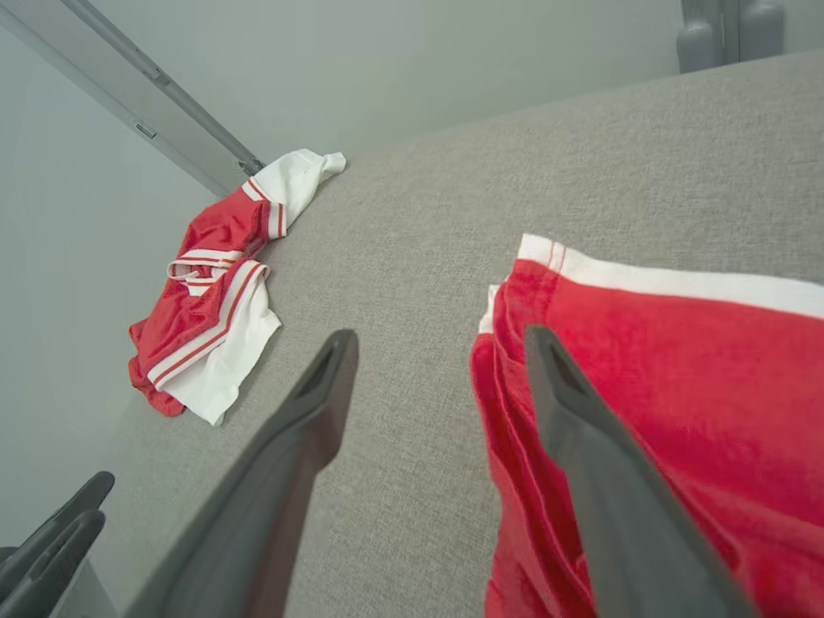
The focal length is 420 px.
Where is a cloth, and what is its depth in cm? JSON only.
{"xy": [209, 327], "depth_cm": 36.5}
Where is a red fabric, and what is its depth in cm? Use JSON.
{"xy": [228, 228], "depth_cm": 44.5}
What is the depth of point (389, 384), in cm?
25.2
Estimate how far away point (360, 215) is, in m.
0.378
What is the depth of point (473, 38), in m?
0.594
